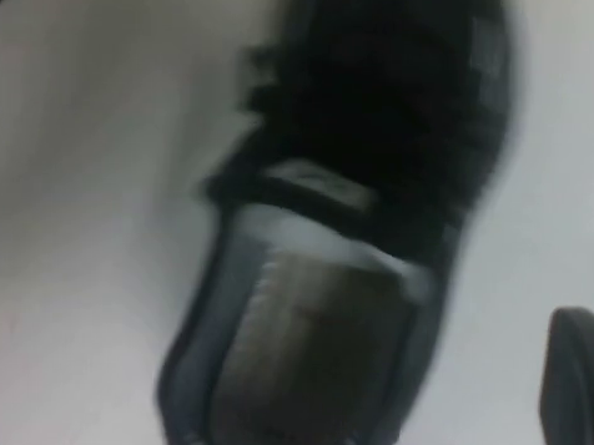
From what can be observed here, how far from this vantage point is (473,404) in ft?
0.985

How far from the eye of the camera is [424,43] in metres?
0.307

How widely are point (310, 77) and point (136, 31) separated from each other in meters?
0.083

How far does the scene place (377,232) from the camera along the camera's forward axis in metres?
0.278

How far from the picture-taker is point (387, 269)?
27.5cm

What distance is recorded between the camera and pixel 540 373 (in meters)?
0.300

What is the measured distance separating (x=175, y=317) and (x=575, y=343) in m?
0.224

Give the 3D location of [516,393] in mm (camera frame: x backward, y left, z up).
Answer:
(-300, -87, -68)

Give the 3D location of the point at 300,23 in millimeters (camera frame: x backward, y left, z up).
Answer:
(-312, -1, 83)

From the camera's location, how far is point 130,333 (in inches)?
12.18

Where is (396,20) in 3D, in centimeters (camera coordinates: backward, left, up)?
(-30.8, -4.1, 8.3)

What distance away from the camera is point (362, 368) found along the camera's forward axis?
269 mm

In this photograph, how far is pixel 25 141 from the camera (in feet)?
1.070

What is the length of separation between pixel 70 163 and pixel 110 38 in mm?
58

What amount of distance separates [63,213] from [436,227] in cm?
15.6

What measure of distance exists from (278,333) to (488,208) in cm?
10.5

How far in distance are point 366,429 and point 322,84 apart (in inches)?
5.34

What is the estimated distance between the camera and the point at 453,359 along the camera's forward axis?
30.3cm
